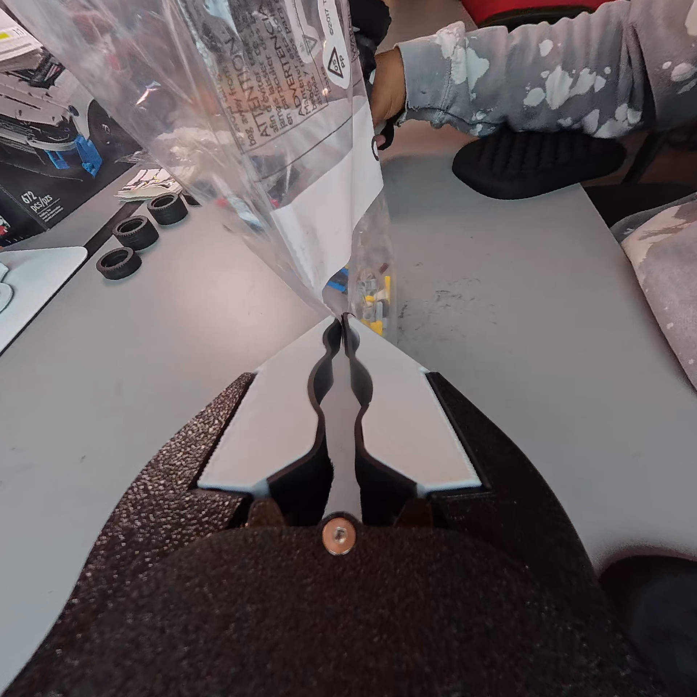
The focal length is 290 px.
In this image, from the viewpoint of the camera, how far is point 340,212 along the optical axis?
0.413ft

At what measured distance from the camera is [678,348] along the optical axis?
0.649 feet

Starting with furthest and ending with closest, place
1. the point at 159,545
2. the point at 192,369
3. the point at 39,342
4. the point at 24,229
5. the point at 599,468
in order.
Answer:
the point at 24,229, the point at 39,342, the point at 192,369, the point at 599,468, the point at 159,545

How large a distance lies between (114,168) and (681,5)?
73.1 centimetres

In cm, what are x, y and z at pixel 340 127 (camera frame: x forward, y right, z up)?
(11.5, -0.3, 8.7)

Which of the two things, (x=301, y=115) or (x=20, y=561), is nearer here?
(x=301, y=115)

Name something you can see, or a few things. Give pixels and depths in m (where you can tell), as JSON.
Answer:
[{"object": "table", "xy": [211, 290], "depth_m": 0.303}, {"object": "clear plastic bag", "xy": [241, 124]}, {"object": "dark product box", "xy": [45, 151], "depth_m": 0.409}, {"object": "black chair armrest", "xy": [535, 166], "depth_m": 0.321}]

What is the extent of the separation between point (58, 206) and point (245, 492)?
23.63 inches

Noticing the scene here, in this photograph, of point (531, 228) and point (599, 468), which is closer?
point (599, 468)

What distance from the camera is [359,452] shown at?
0.074 metres

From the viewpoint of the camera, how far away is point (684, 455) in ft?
0.544

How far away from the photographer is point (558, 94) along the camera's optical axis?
32.2 cm

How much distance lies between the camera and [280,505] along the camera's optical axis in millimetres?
68

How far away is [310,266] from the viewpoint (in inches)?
4.78

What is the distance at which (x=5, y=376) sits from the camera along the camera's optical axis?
10.59 inches

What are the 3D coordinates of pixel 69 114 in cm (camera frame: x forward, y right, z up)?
(42.9, -40.9, 34.3)

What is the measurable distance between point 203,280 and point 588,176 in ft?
1.440

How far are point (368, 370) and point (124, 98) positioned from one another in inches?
4.10
